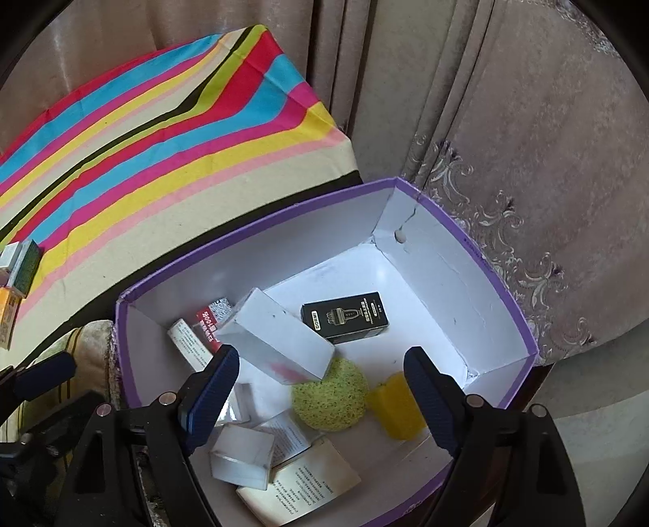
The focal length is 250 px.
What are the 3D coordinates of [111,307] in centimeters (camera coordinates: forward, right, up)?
(16.1, -18.1, -2.3)

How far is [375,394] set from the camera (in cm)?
22.4

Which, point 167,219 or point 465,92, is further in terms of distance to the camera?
point 465,92

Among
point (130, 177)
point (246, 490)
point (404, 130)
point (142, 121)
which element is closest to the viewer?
point (246, 490)

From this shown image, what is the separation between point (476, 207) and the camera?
731 millimetres

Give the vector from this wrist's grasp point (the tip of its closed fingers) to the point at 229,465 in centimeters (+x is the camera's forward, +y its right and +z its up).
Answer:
(1.2, -6.9, -10.3)

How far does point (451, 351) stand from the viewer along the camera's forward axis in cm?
27.8

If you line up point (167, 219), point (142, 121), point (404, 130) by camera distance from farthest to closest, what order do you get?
point (404, 130)
point (142, 121)
point (167, 219)

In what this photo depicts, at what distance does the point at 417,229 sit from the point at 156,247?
0.897 feet

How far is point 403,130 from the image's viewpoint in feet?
2.432

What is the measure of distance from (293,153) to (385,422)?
31.6 centimetres

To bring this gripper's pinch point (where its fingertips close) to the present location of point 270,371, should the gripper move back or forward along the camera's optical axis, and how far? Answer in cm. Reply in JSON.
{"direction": "forward", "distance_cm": 9.5}

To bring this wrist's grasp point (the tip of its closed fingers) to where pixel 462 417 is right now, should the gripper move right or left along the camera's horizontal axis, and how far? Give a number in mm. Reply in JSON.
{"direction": "right", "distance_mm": 45}

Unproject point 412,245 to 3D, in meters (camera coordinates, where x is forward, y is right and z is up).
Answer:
(0.286, 0.112, 0.043)

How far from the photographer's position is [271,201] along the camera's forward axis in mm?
227

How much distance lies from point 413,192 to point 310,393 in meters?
0.234

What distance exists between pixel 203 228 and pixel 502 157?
32.20 inches

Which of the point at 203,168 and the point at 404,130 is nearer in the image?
the point at 203,168

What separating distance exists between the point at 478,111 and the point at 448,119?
4.89 inches

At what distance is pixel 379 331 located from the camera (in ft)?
0.863

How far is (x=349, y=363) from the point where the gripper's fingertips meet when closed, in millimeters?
130

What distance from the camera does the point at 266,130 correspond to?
0.975ft

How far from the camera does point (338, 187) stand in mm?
245

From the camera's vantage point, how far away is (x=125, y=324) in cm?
15.5

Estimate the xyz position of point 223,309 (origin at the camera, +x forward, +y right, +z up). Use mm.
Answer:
(250, -101, -30)

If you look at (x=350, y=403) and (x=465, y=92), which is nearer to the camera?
(x=350, y=403)

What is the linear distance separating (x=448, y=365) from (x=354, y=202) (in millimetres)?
225
